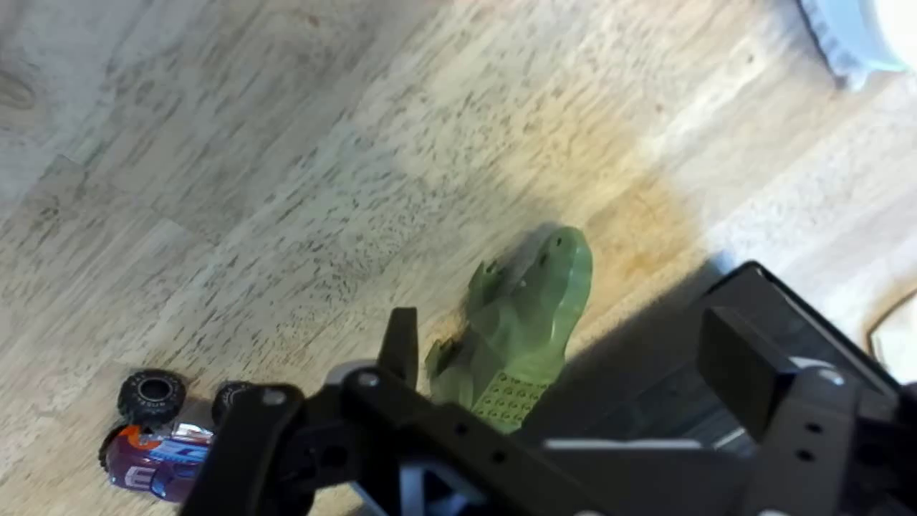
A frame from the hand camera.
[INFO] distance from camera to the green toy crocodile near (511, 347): 25.0 centimetres.
